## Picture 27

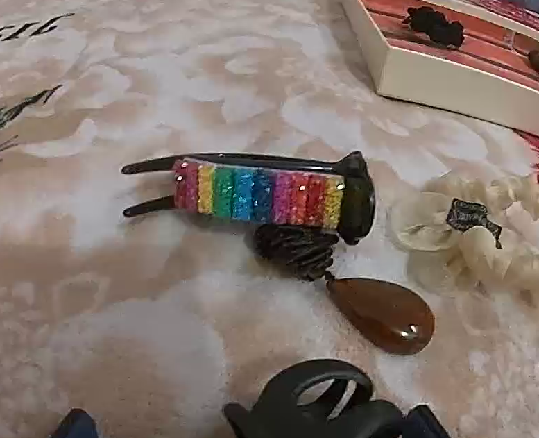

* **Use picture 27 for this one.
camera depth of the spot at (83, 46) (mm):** 297
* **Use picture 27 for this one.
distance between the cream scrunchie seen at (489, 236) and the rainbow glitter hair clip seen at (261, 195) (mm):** 83
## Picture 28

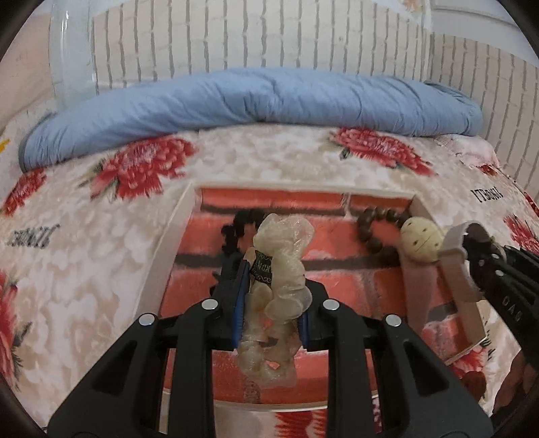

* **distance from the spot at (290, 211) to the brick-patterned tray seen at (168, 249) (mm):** 154
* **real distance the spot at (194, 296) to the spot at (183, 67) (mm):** 924
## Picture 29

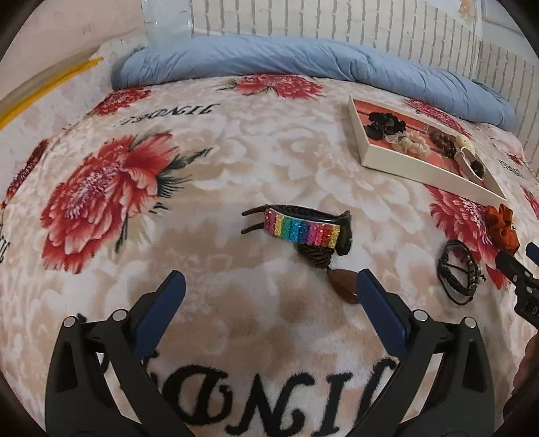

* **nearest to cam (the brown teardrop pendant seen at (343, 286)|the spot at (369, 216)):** brown teardrop pendant seen at (343, 286)
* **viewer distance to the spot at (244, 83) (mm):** 515
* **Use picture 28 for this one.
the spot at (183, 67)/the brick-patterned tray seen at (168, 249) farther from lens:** spot at (183, 67)
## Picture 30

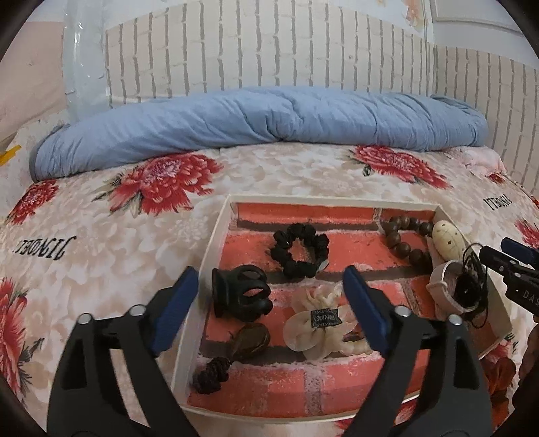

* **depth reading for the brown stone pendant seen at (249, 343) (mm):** 136
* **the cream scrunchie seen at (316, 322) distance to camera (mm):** 142
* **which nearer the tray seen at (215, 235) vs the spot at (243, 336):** spot at (243, 336)
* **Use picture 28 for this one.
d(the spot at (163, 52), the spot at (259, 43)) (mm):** 423
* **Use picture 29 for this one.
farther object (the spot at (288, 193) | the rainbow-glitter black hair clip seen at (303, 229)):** spot at (288, 193)
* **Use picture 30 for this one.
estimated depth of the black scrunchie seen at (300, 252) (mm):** 224
